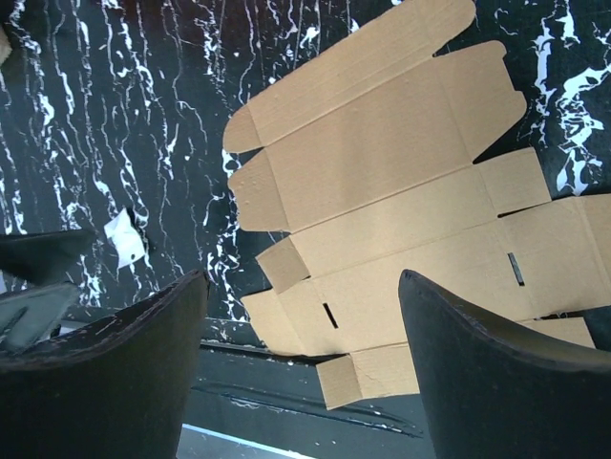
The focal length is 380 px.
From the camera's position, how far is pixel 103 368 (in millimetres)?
72

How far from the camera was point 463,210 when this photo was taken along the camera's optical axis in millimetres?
312

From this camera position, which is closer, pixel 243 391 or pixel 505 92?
pixel 505 92

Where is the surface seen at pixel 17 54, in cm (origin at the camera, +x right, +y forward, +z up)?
(-40.3, 51.2, 24.8)

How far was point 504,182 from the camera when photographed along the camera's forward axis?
29.3cm

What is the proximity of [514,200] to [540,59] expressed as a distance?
103 mm

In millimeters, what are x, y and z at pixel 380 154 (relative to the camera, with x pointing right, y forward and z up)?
(63, 330, 70)

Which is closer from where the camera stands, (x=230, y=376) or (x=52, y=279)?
(x=52, y=279)

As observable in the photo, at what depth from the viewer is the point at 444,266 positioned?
1.076 feet

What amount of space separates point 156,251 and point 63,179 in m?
0.191

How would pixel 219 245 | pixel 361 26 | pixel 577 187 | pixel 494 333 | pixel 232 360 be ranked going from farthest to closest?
1. pixel 232 360
2. pixel 219 245
3. pixel 361 26
4. pixel 577 187
5. pixel 494 333

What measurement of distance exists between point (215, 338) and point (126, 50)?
358mm

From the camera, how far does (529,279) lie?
0.300 m

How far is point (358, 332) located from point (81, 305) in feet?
1.477

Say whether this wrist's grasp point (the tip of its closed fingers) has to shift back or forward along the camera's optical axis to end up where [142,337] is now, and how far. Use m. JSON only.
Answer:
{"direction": "back", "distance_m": 0.060}

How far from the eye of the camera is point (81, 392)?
0.215 feet

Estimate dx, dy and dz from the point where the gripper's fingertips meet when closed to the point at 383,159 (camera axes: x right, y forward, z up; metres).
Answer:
(0.067, 0.180, 0.085)

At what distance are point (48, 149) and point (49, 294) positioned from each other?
1.185 ft

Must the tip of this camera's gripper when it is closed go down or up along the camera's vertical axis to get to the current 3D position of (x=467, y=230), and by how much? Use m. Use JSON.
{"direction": "up", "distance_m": 0.022}

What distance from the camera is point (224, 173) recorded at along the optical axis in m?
0.407

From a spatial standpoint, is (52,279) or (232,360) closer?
(52,279)

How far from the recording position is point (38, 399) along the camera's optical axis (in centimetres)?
5.5

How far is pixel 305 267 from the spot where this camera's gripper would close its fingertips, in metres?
0.228

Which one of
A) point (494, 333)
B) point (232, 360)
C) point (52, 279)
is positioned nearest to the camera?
point (494, 333)

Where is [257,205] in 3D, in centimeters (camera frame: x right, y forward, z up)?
(-5.3, 38.4, 2.9)

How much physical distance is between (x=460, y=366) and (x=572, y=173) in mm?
254

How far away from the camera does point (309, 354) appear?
0.413m
